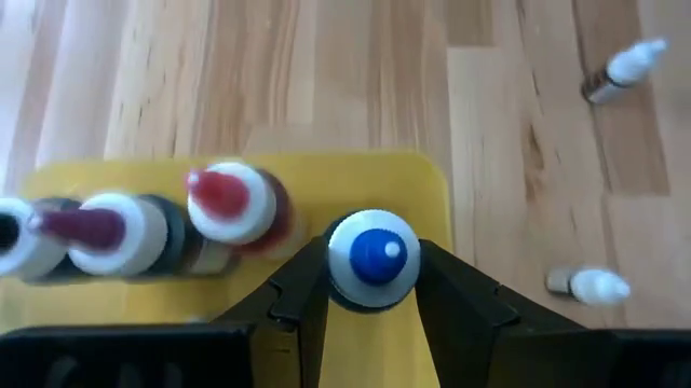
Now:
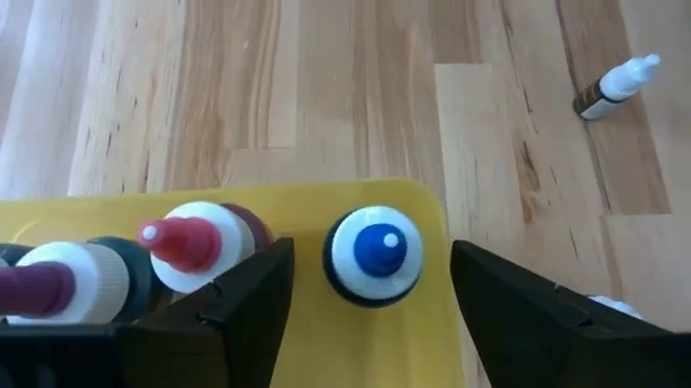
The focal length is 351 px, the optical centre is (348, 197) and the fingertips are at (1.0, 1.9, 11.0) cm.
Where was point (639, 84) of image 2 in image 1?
[645, 70]
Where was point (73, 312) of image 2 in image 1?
[124, 252]
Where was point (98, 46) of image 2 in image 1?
[130, 27]
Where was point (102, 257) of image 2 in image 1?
[146, 208]
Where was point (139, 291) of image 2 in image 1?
[175, 241]
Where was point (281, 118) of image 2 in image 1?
[299, 95]
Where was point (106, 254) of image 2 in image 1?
[149, 207]
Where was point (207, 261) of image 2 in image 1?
[238, 213]
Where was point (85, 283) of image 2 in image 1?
[134, 230]
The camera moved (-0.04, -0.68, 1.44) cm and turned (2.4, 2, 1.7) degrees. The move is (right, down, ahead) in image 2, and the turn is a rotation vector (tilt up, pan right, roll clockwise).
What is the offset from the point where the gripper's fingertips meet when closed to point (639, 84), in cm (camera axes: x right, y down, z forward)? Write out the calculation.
Same point in image 1: (645, 70)
Lens distortion: small
Corrected for the turn = (645, 70) rotated by (-2.4, -2, -1.7) degrees = (617, 81)
Disparity in x = 617 - 639 = -22 px
Pixels from centre = 617 - 348 = 269 px
Depth = (focal length * move right - pixels from centre * move ahead) / disparity = (351 * (-0.04) - 269 * 1.44) / (-22) = (-14.04 - 387.36) / (-22) = -401.4 / (-22) = 18.2 cm
Right of the camera ≈ 15.3 cm
Down from the camera ≈ -6.0 cm
From the fingertips = (right, down, depth) - fingertips = (15.3, -6.0, 18.2) - (1.0, 1.9, 11.0) = (14.3, -7.9, 7.2) cm
Between the fingers? no
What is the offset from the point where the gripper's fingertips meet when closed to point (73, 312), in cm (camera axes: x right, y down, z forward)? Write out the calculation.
Same point in image 1: (124, 252)
Lens distortion: small
Corrected for the turn = (124, 252) rotated by (-2.4, -2, -1.7) degrees = (106, 276)
Disparity in y = 276 - 312 = -36 px
Pixels from centre = 276 - 197 = 79 px
Depth = (focal length * move down - pixels from centre * move ahead) / disparity = (351 * (-0.68) - 79 * 1.44) / (-36) = (-238.68 - 113.76) / (-36) = -352.44 / (-36) = 9.8 cm
Right of the camera = (x - centre x) * depth / focal length = (73 - 348) * 9.8 / 351 = -7.7 cm
Down from the camera = (y - centre y) * depth / focal length = (312 - 197) * 9.8 / 351 = 3.2 cm
From the fingertips = (right, down, depth) - fingertips = (-7.7, 3.2, 9.8) - (1.0, 1.9, 11.0) = (-8.7, 1.3, -1.2) cm
Between the fingers? no
